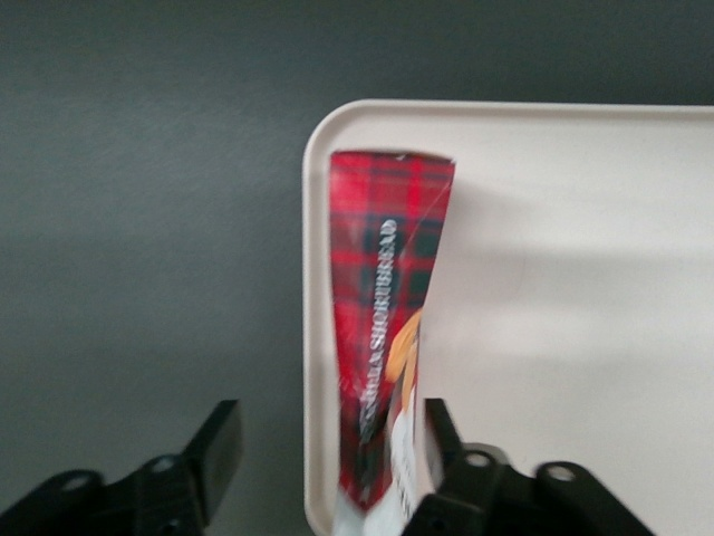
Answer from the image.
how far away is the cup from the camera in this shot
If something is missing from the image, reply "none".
none
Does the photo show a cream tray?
yes
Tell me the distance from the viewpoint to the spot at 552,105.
22.6cm
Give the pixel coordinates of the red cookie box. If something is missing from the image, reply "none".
385,257
